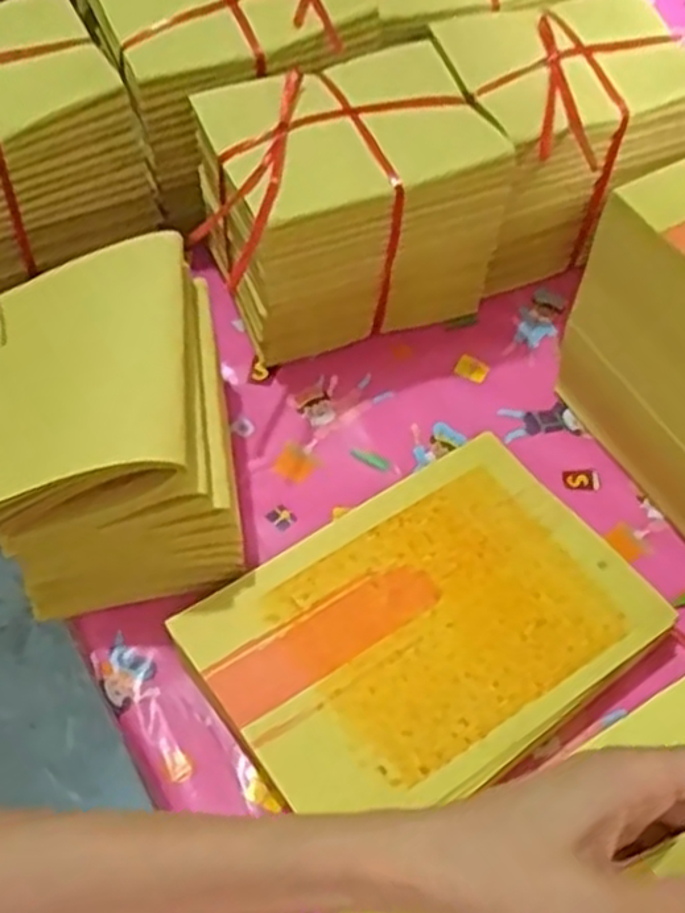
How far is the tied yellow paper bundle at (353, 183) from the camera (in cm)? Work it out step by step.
Endpoints: (207, 236), (513, 163)
Actual size ≈ 20.2 cm
Size in pixels = √((513 - 207)² + (236 - 163)²) = 315 px
Focal length ≈ 910 px
Depth = focal length × actual size / size in pixels = 910 × 20.2 / 315 = 58.4 cm
